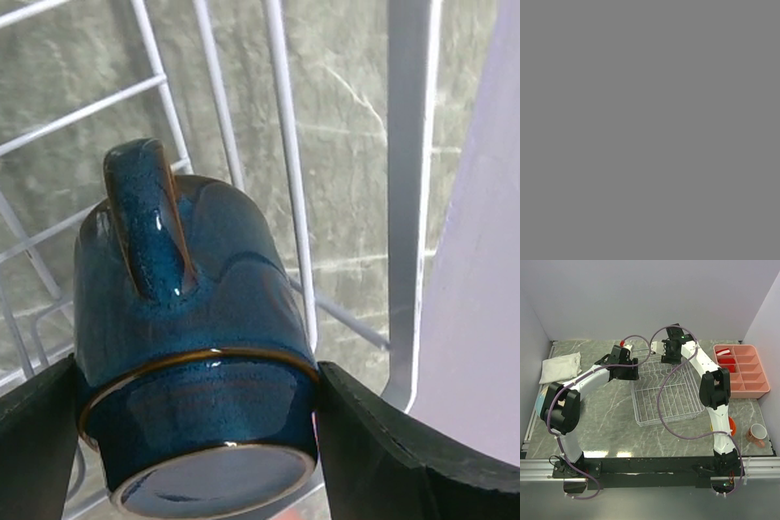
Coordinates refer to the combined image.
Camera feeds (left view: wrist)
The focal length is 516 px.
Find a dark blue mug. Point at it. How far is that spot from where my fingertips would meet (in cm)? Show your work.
Where the fingertips would meet: at (196, 371), depth ≈ 14.9 cm
Dark blue mug: at (186, 324), depth ≈ 11.5 cm
Ahead = object depth - fingertip depth = 11.5 - 14.9 = -3.4 cm
Right of the fingertips ≈ -0.1 cm
Down from the fingertips ≈ -1.5 cm
Total distance = sqrt(ahead^2 + right^2 + down^2) = sqrt((-3.4)^2 + (-0.1)^2 + (-1.5)^2) = 3.7 cm
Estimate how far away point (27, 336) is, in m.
0.220
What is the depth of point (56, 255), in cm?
20.4
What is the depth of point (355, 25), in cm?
20.7
